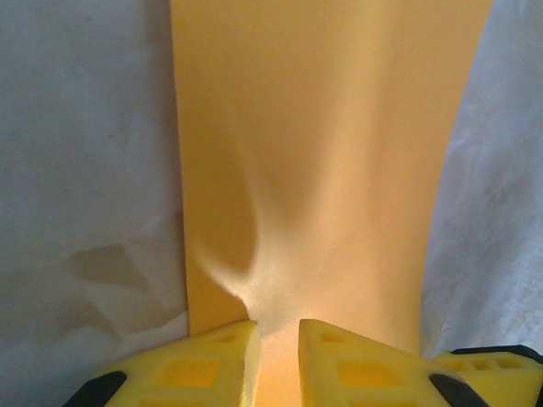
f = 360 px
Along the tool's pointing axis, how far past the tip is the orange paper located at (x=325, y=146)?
About 1.7 centimeters along the axis.

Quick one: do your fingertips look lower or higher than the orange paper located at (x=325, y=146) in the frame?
In the frame, the fingertips appear lower than the orange paper located at (x=325, y=146).

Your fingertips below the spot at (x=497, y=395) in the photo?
No.

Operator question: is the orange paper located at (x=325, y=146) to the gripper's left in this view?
no

